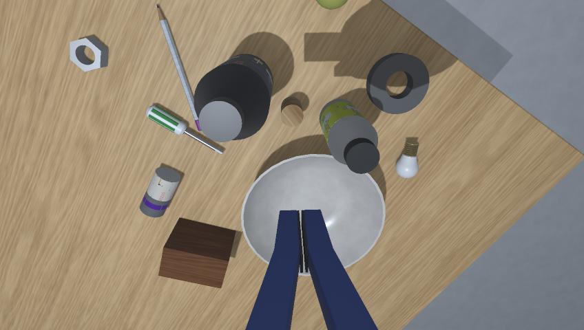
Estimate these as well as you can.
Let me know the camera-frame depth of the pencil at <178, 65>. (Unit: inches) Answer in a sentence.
The camera sees the pencil at <178, 65> at a depth of 14.2 inches.
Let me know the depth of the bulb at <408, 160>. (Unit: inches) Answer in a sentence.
The camera sees the bulb at <408, 160> at a depth of 15.7 inches.
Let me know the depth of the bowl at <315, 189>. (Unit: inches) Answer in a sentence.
The camera sees the bowl at <315, 189> at a depth of 17.1 inches.
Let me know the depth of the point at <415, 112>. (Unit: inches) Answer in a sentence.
The camera sees the point at <415, 112> at a depth of 15.6 inches.
